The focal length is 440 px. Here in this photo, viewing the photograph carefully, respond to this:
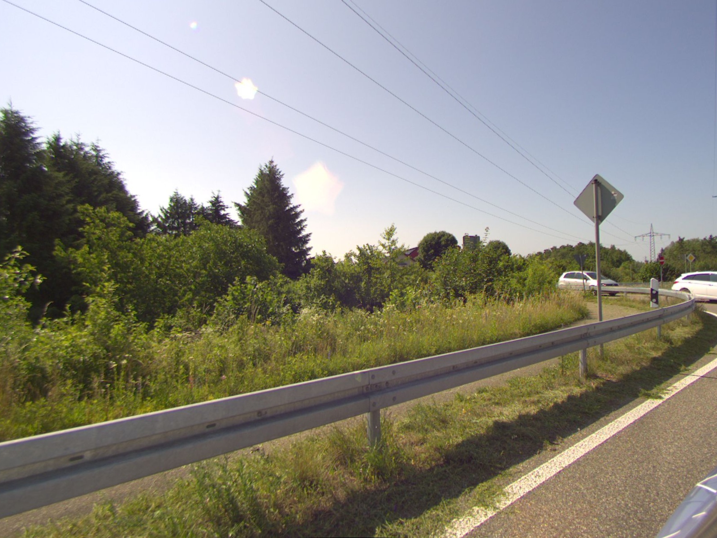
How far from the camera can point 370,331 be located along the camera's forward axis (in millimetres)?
9607

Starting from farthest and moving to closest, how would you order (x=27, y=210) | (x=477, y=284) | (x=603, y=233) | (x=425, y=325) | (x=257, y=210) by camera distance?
(x=257, y=210), (x=27, y=210), (x=477, y=284), (x=425, y=325), (x=603, y=233)

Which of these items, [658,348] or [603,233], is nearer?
[603,233]

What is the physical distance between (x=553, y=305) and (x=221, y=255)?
19332 millimetres

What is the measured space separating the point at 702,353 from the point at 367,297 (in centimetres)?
1527

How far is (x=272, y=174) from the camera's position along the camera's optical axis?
4235cm

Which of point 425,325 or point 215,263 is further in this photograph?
point 215,263

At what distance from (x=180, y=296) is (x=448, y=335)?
15.5 meters

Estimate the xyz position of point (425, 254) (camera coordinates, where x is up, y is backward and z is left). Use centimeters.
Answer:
(226, -7200, -1082)

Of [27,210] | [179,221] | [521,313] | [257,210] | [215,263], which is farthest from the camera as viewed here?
[179,221]

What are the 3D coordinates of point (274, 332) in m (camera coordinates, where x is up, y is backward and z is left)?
(-1.19, -8.58, 1.61)

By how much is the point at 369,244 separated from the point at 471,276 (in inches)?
290

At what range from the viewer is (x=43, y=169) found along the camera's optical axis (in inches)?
1172

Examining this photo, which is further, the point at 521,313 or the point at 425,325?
the point at 521,313

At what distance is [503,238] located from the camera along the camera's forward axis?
71.5m

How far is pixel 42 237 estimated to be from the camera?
25.6m

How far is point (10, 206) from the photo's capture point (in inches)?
954

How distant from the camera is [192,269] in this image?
21.9 m

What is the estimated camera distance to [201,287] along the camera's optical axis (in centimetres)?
2189

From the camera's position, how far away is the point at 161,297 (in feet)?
67.8

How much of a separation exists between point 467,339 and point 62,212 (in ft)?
85.7

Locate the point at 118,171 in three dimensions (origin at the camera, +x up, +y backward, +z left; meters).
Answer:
(8.63, -40.60, 22.13)

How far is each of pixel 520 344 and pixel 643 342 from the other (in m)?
2.54
